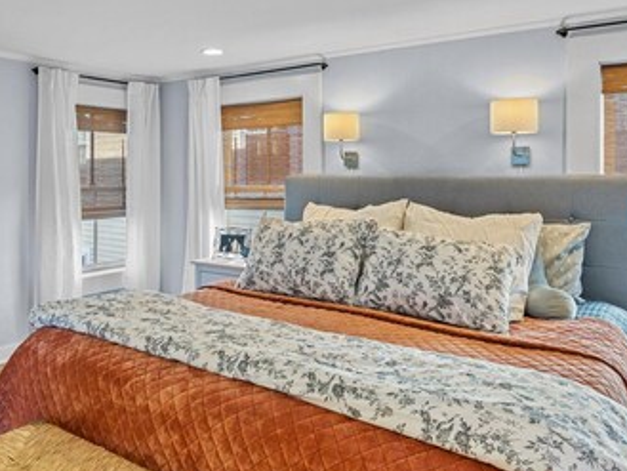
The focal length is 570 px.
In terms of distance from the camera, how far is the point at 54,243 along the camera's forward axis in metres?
4.18

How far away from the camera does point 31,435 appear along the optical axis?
6.50ft

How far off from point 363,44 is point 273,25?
0.81 meters

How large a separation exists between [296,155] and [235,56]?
34.8 inches

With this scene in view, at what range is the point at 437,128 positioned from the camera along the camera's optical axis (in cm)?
374

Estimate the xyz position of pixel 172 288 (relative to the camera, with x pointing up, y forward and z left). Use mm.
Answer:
(-476, 5157, 1296)

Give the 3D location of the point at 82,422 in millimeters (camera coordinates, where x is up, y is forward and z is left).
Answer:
(-680, 2097, 852)

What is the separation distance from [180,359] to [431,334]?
1.06 m

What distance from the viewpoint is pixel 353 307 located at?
113 inches

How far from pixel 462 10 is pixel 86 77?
9.94 ft

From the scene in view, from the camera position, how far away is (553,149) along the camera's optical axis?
341 cm

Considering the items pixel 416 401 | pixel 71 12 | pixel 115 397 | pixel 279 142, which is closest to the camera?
pixel 416 401

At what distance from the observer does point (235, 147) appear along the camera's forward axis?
15.5 feet

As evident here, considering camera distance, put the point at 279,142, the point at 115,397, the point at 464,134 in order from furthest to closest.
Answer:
the point at 279,142
the point at 464,134
the point at 115,397

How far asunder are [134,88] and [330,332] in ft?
11.0

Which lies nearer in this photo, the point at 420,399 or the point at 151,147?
the point at 420,399

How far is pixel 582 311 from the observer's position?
2.90 meters

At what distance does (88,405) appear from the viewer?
6.83 ft

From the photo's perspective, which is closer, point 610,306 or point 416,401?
point 416,401

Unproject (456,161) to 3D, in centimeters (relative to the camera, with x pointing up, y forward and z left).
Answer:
(48, 369, -89)

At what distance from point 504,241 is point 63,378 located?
6.86ft

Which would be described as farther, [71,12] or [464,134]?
[464,134]

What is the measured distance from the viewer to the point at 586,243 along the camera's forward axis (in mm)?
3165
